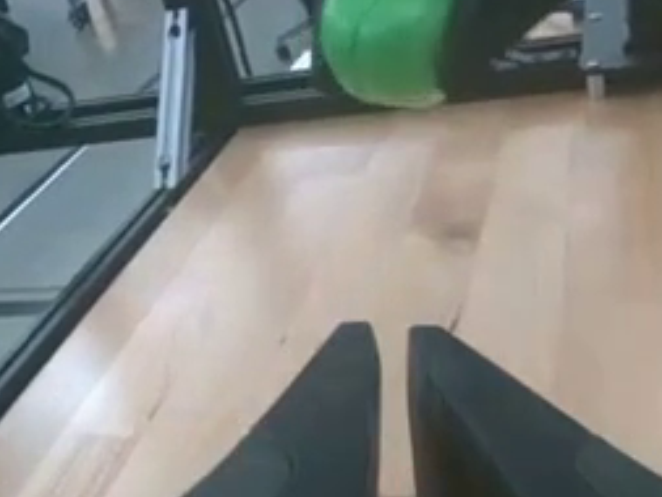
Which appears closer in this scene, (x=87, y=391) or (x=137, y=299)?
(x=87, y=391)

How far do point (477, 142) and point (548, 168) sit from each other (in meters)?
0.074

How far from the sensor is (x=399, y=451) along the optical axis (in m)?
0.361

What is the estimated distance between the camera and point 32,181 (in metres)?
3.271

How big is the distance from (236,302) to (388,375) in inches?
4.88

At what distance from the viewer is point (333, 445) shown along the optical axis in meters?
0.069

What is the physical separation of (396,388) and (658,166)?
23.7 centimetres

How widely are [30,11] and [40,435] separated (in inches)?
190.71

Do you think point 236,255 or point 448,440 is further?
point 236,255

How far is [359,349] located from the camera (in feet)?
0.310

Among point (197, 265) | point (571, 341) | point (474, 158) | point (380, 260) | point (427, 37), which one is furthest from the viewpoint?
point (474, 158)

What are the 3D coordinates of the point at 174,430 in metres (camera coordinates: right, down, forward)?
(-0.075, 0.087, 0.407)

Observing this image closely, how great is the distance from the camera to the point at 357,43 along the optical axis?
0.846 ft

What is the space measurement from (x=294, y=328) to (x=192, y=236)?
6.15 inches

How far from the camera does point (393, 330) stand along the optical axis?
435 millimetres

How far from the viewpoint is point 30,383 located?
18.81 inches

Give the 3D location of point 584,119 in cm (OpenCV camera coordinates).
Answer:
(17.9, -9.2, 60.0)

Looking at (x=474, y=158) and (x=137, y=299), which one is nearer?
(x=137, y=299)

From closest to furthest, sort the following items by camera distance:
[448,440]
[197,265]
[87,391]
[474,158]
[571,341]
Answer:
[448,440] < [571,341] < [87,391] < [197,265] < [474,158]

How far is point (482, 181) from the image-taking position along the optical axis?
0.553 metres

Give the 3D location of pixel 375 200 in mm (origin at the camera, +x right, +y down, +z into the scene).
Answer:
(29, -32, 566)

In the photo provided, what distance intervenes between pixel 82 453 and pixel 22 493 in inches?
1.26

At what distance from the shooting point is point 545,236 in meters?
0.479
